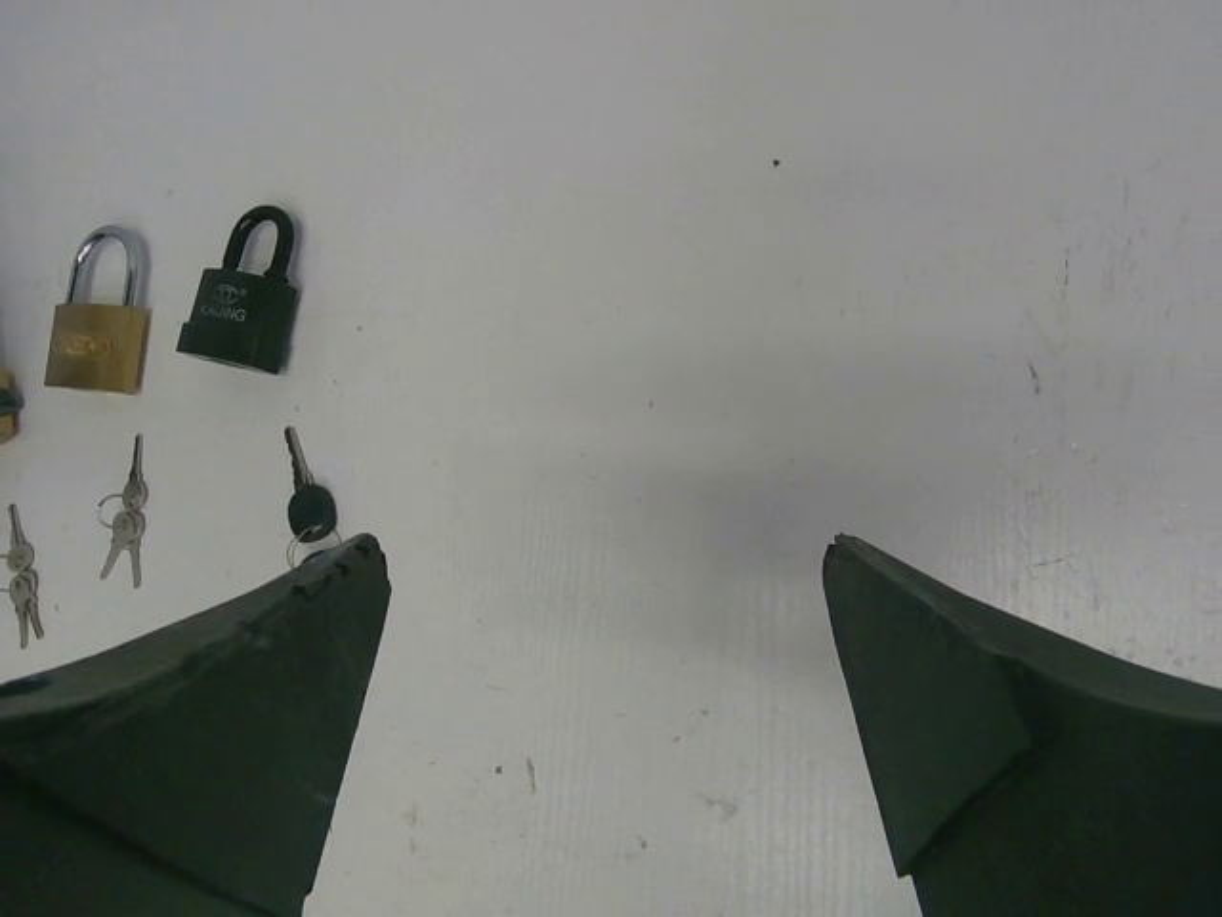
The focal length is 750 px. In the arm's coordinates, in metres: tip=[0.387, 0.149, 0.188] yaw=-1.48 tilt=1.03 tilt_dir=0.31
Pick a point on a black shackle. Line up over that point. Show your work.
Black shackle: pixel (264, 214)
Where the gripper would land: (747, 549)
Gap right in the picture ≈ -0.252 m
Gap up in the picture ≈ 0.176 m
Picture right, in the arm's axes = (cos(yaw), sin(yaw)) = (cos(-1.48), sin(-1.48)) = (0.091, -0.996)
Picture up, in the arm's axes = (-sin(yaw), cos(yaw)) = (0.996, 0.091)
Move = gap right × picture right + gap up × picture up = -0.252 × (0.091, -0.996) + 0.176 × (0.996, 0.091) = (0.152, 0.267) m
New position = tip + move = (0.387, 0.149) + (0.152, 0.267) = (0.539, 0.416) m
Length of the move = √(0.152² + 0.267²) = 0.307 m
Lined up before the move (within 0.02 m)? 0.307 ≥ 0.02, so no
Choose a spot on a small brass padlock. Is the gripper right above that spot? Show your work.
Small brass padlock: pixel (100, 339)
Where the gripper would land: (747, 549)
Gap right in the picture ≈ -0.364 m
Gap up in the picture ≈ 0.116 m
Picture right, in the arm's axes = (cos(yaw), sin(yaw)) = (cos(-1.48), sin(-1.48)) = (0.091, -0.996)
Picture up, in the arm's axes = (-sin(yaw), cos(yaw)) = (0.996, 0.091)
Move = gap right × picture right + gap up × picture up = -0.364 × (0.091, -0.996) + 0.116 × (0.996, 0.091) = (0.082, 0.373) m
New position = tip + move = (0.387, 0.149) + (0.082, 0.373) = (0.469, 0.522) m
Length of the move = √(0.082² + 0.373²) = 0.382 m
Lined up (within 0.02 m)? 0.382 ≥ 0.02, so no
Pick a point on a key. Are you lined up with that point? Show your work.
Key: pixel (312, 505)
Where the gripper would land: (747, 549)
Gap right in the picture ≈ -0.218 m
Gap up in the picture ≈ 0.021 m
Picture right, in the arm's axes = (cos(yaw), sin(yaw)) = (cos(-1.48), sin(-1.48)) = (0.091, -0.996)
Picture up, in the arm's axes = (-sin(yaw), cos(yaw)) = (0.996, 0.091)
Move = gap right × picture right + gap up × picture up = -0.218 × (0.091, -0.996) + 0.021 × (0.996, 0.091) = (0.001, 0.219) m
New position = tip + move = (0.387, 0.149) + (0.001, 0.219) = (0.388, 0.368) m
Length of the move = √(0.001² + 0.219²) = 0.219 m
Lined up (within 0.02 m)? 0.219 ≥ 0.02, so no
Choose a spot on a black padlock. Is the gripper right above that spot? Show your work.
Black padlock: pixel (243, 314)
Where the gripper would land: (747, 549)
Gap right in the picture ≈ -0.248 m
Gap up in the picture ≈ 0.117 m
Picture right, in the arm's axes = (cos(yaw), sin(yaw)) = (cos(-1.48), sin(-1.48)) = (0.091, -0.996)
Picture up, in the arm's axes = (-sin(yaw), cos(yaw)) = (0.996, 0.091)
Move = gap right × picture right + gap up × picture up = -0.248 × (0.091, -0.996) + 0.117 × (0.996, 0.091) = (0.094, 0.258) m
New position = tip + move = (0.387, 0.149) + (0.094, 0.258) = (0.481, 0.407) m
Length of the move = √(0.094² + 0.258²) = 0.275 m
Lined up (within 0.02 m)? 0.275 ≥ 0.02, so no
